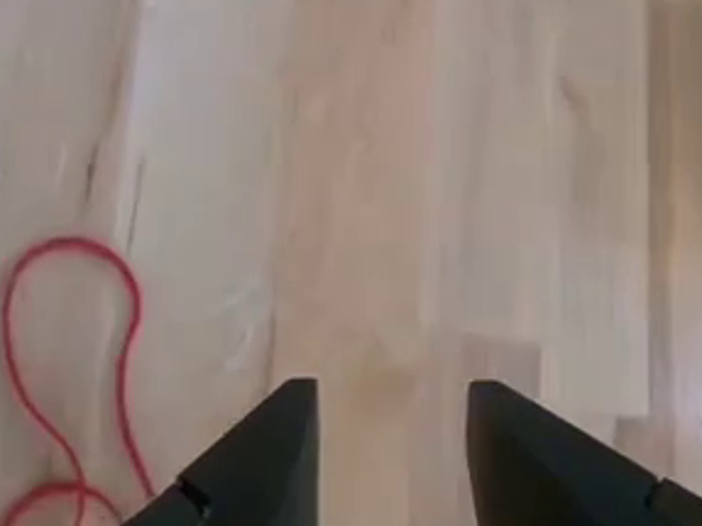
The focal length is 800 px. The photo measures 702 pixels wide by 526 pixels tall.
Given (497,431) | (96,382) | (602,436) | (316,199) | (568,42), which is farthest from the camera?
(568,42)

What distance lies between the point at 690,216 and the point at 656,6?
0.080 m

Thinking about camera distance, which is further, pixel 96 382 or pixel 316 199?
pixel 316 199

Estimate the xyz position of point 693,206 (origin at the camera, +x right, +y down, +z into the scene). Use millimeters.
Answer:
(123, -20, 289)

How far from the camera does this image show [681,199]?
287 millimetres

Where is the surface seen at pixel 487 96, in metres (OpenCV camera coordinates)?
(0.044, -0.054, 0.261)

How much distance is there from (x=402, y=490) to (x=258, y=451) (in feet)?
0.508

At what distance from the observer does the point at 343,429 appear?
0.727 feet

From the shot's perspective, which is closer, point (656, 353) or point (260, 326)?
point (260, 326)

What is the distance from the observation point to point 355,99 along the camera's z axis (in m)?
0.242

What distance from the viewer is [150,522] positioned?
0.065 m

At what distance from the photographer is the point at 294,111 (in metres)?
0.233

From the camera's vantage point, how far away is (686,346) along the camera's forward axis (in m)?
0.276

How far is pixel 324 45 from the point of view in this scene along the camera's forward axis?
24.1cm

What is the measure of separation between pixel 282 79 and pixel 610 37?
0.416ft

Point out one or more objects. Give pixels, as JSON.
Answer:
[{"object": "twisted red band", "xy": [47, 426]}]

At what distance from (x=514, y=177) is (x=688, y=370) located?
91mm

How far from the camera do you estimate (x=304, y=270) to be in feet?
0.740
